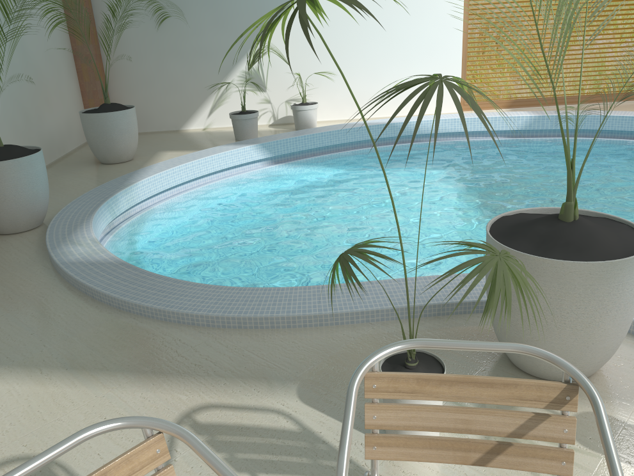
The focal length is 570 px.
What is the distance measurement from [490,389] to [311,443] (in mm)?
995

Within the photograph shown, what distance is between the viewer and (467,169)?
22.4 ft

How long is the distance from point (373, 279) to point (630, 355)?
186 centimetres

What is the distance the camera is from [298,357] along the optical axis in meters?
2.82

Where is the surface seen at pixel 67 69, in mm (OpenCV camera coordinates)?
(-3469, -2344, 7914)

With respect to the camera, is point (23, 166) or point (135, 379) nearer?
point (135, 379)

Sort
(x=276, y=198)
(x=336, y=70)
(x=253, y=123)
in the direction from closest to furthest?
(x=276, y=198)
(x=253, y=123)
(x=336, y=70)

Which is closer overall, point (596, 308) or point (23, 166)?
point (596, 308)

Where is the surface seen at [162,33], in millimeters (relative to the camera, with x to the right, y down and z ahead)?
(-2281, -3012, 8383)

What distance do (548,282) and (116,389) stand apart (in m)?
1.98

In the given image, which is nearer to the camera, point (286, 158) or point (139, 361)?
point (139, 361)

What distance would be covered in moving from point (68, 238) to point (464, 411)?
3.72 metres

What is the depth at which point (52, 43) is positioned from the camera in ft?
24.6

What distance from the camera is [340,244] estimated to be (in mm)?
4858

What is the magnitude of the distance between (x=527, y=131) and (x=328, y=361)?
6598 mm

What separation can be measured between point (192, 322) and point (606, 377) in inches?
82.4

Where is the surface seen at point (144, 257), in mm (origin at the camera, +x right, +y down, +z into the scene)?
(-1469, 166, 4834)

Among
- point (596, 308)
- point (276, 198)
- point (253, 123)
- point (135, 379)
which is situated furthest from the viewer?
point (253, 123)

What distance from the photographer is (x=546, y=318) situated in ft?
7.55

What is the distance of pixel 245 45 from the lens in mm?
8482

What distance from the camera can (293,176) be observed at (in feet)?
22.9

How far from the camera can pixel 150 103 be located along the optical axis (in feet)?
28.7

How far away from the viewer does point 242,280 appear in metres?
4.30
